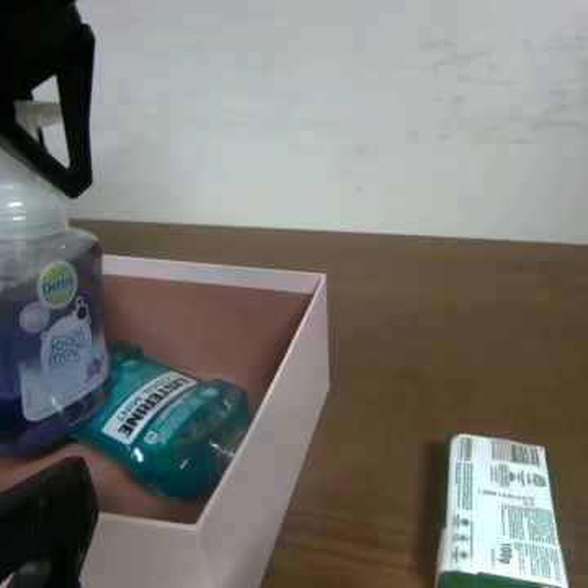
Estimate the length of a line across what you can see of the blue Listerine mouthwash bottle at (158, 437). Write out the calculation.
Real span ≈ 7.1 cm
Endpoints: (140, 482), (184, 374)
Apparent span = sqrt((184 - 140)^2 + (482 - 374)^2) = 117 px
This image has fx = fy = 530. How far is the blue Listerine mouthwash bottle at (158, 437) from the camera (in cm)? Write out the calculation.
Depth = focal length * real span / apparent span = 530 * 7.1 / 117 = 32.2 cm
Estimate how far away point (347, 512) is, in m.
0.29
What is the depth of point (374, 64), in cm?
55.2
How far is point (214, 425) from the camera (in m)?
0.30
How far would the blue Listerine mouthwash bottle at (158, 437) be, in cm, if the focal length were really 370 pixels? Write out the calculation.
Depth = focal length * real span / apparent span = 370 * 7.1 / 117 = 22.5 cm
